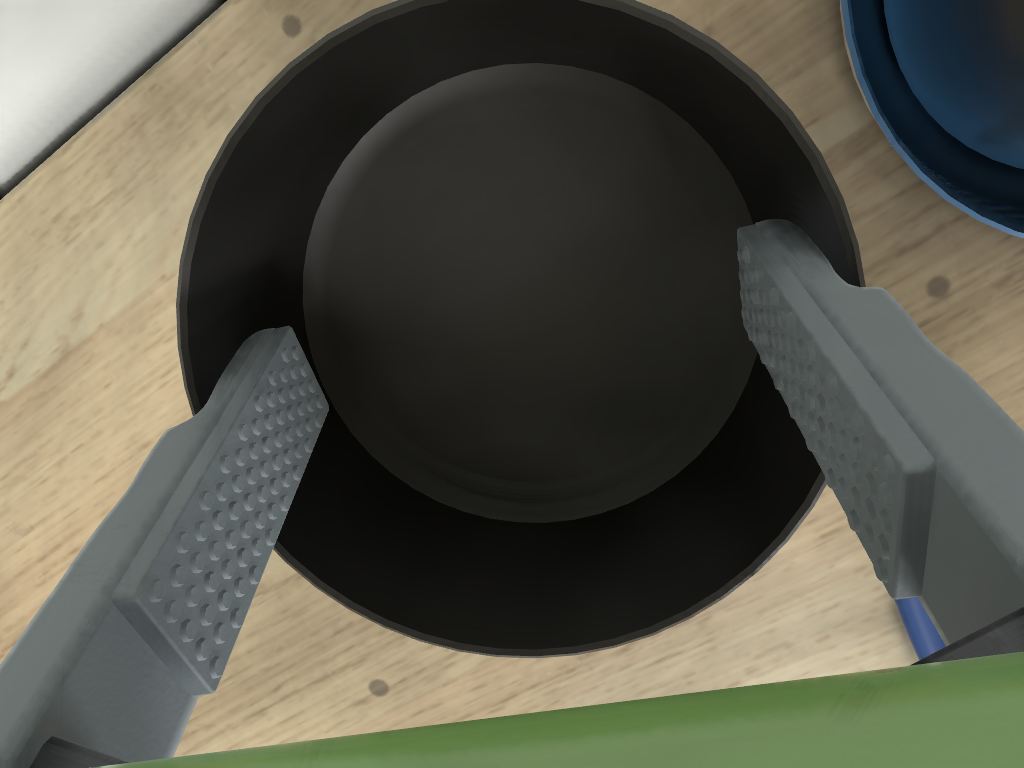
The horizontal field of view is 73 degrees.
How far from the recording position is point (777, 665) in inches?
12.86

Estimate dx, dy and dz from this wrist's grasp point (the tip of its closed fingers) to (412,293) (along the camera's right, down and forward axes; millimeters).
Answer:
(-26, -9, 28)

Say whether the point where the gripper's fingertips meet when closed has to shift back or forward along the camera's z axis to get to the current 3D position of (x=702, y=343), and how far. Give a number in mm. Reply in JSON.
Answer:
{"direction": "forward", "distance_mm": 25}

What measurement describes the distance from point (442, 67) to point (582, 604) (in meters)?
0.117

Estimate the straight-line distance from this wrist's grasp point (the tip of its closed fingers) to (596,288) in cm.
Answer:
3.2

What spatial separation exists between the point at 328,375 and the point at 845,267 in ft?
0.401

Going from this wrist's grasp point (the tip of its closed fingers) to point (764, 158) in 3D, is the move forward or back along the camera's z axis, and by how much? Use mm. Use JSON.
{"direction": "back", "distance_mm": 19}

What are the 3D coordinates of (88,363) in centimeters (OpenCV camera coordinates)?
(-19.2, -0.9, 31.5)

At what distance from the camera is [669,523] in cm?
16.0

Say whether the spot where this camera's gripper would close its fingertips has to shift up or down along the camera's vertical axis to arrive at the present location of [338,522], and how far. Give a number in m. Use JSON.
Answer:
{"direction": "down", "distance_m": 0.044}

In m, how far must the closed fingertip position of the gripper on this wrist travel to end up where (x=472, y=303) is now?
0.030

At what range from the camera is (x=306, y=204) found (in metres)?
0.158

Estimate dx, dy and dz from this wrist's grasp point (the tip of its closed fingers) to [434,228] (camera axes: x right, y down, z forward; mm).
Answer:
(-20, -24, 23)

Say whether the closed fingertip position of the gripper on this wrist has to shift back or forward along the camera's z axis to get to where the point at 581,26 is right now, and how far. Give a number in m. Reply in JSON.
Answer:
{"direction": "back", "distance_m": 0.027}

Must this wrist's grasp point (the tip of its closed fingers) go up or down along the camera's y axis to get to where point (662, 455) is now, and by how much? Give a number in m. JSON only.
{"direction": "down", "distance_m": 0.032}

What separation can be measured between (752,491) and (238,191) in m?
0.115

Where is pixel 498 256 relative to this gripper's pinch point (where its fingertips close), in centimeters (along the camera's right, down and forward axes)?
(-0.4, -1.7, 2.3)

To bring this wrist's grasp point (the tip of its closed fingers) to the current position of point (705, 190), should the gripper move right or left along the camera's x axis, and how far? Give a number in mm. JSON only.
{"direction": "right", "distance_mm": 44}

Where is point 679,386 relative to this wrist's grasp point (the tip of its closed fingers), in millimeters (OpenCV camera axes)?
(41, 14, 28)

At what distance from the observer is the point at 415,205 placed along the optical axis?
0.167 meters
